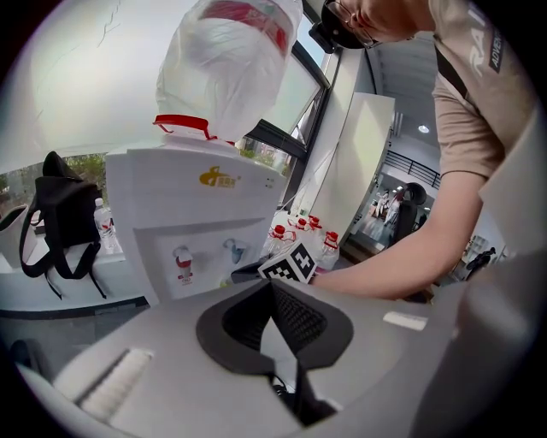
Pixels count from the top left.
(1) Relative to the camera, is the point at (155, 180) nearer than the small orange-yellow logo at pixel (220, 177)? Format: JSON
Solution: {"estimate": true}
